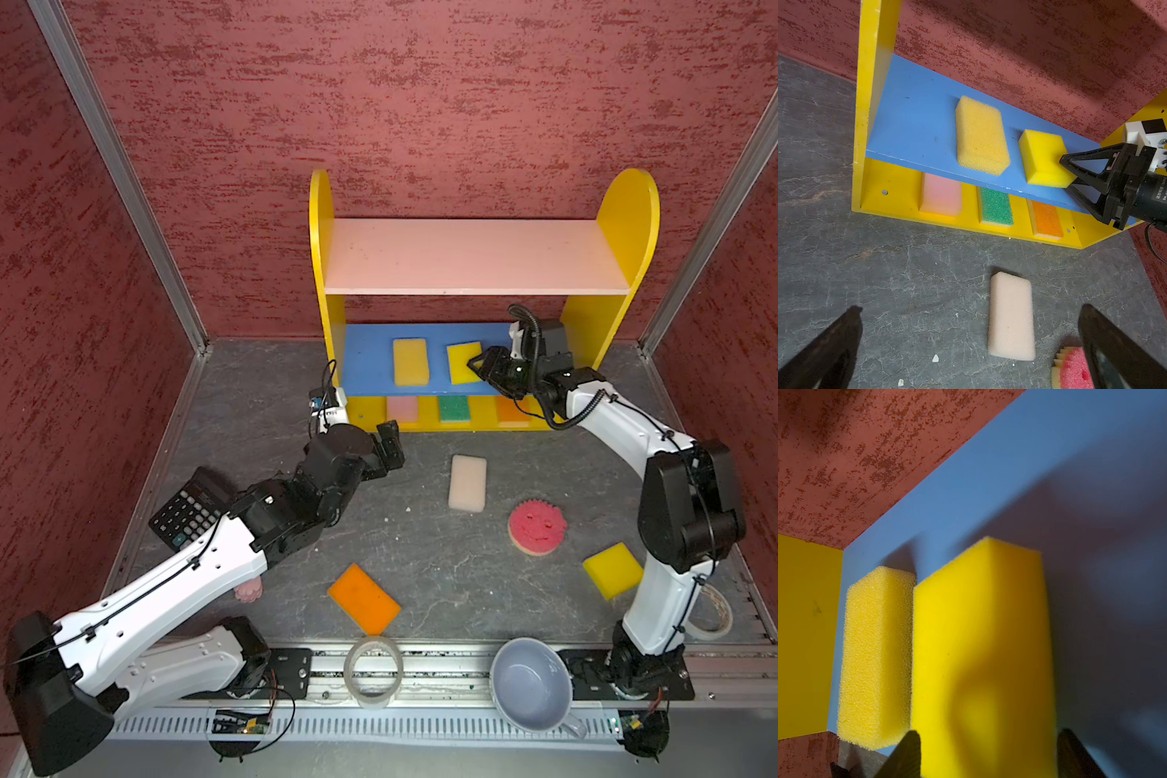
Straight-line distance, gripper fingertips to the foam at [979, 652] (cm)? Round it. Digits only. -> 3
